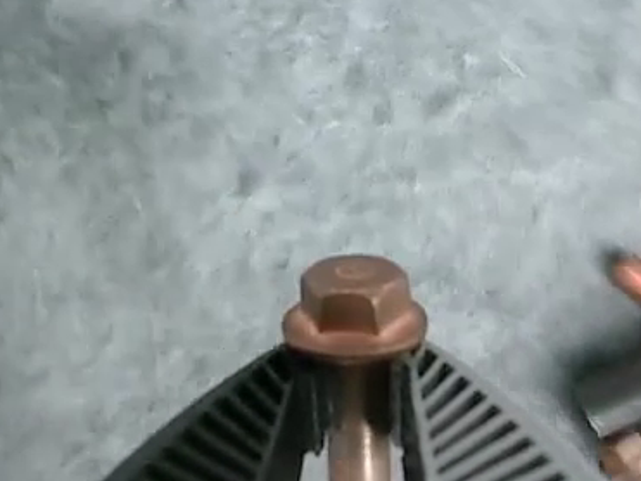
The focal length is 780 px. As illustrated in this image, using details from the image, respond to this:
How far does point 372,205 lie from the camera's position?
22.2 centimetres

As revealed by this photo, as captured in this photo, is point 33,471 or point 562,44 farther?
point 33,471

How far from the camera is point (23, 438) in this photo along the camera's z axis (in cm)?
24.8

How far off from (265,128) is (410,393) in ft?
0.41

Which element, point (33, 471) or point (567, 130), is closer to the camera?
point (567, 130)

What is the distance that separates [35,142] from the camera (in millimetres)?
229

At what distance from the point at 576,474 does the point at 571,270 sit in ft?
0.45

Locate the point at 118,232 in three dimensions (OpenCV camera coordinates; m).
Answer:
(-0.059, -0.002, 0.232)

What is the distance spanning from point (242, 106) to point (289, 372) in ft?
0.38

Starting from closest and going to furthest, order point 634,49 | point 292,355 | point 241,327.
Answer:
point 292,355 → point 634,49 → point 241,327

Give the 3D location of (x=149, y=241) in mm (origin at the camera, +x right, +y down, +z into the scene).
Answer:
(-50, 0, 231)

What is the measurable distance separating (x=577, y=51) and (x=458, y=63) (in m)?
0.03

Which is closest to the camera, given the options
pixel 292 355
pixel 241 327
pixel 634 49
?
pixel 292 355

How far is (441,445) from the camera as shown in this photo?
0.330 feet

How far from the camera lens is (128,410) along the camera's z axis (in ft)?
0.79

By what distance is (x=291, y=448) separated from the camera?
115 mm

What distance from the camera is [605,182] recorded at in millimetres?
213

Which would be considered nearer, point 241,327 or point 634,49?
point 634,49

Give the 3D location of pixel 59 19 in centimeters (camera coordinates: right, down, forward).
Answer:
(-7.2, -6.1, 22.2)

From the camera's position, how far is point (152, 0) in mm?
218

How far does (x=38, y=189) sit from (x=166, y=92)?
48 millimetres

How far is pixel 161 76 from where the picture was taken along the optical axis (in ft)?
0.73

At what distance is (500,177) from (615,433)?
7.9 centimetres
